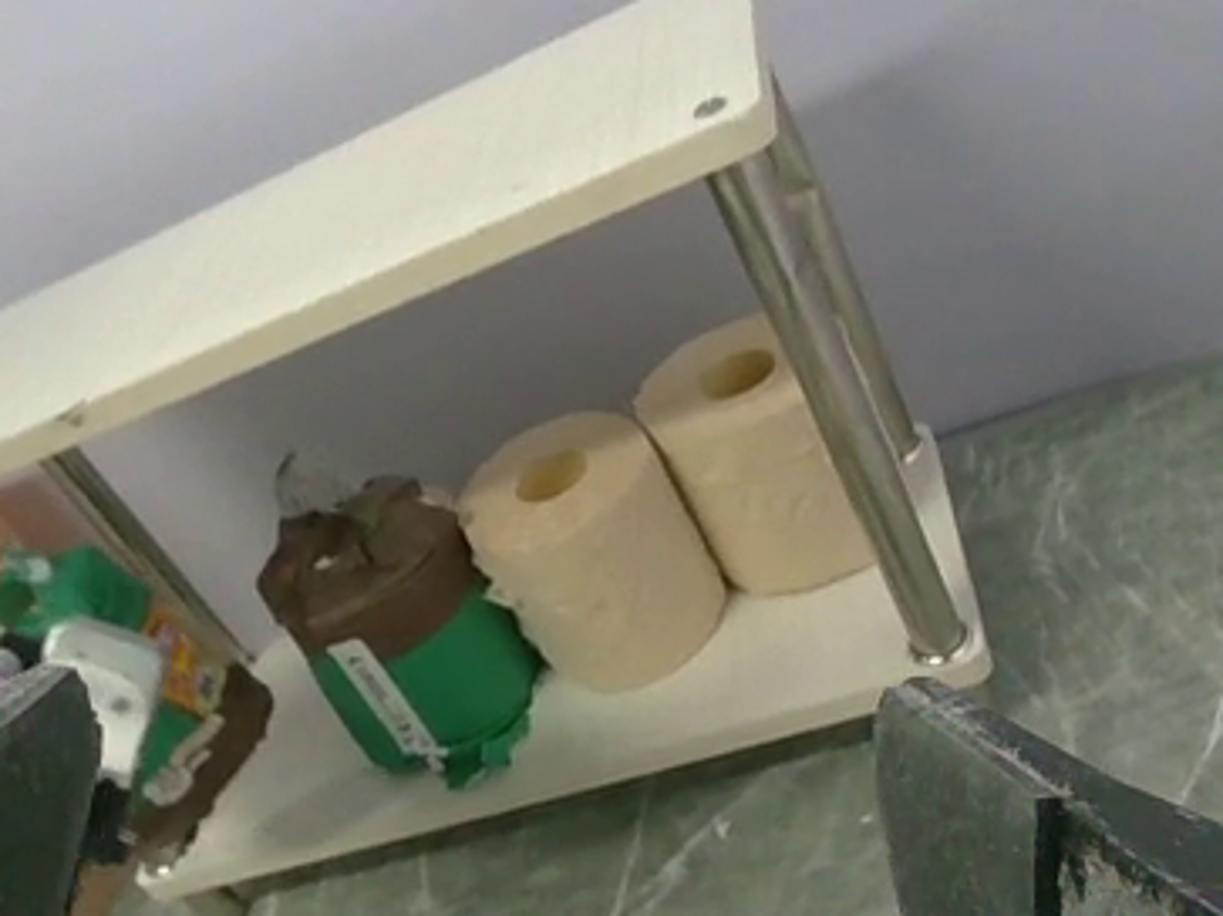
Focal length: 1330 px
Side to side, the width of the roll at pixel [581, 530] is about 10 cm.
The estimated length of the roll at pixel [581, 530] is 15 cm.
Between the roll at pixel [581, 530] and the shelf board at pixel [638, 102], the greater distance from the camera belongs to the roll.
